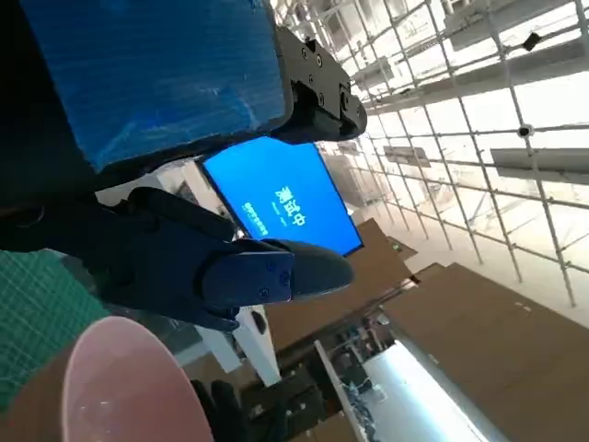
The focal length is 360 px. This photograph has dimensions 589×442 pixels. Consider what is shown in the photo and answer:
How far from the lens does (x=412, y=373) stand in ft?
9.861

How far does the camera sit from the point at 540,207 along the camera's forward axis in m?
3.018

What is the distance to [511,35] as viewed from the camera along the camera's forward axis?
2.417 metres

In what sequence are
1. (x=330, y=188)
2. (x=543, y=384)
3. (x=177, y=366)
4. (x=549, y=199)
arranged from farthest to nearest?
(x=549, y=199)
(x=543, y=384)
(x=330, y=188)
(x=177, y=366)

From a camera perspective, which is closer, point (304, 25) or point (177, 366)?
point (177, 366)

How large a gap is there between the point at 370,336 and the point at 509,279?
1408 mm

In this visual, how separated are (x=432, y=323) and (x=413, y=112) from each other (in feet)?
7.881

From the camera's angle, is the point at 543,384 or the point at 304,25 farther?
the point at 304,25

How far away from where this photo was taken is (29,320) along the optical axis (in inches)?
13.08

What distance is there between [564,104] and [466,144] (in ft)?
3.721

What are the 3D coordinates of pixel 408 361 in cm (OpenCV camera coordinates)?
(100.3, 120.5, 313.6)

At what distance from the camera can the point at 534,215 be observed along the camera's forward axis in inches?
122.32

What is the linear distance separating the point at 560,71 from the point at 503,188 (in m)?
1.307

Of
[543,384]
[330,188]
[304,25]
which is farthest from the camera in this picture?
[304,25]

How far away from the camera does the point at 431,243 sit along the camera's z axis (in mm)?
4625

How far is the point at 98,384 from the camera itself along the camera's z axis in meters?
0.312

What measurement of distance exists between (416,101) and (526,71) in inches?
56.91

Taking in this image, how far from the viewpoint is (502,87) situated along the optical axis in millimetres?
2643

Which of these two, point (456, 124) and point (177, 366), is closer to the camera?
point (177, 366)

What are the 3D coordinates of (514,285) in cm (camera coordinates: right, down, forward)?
(201.2, 56.8, 324.9)

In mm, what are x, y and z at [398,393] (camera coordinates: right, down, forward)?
(844, 1373, 2892)

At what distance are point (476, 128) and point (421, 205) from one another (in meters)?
1.640

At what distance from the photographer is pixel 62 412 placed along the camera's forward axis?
195 mm
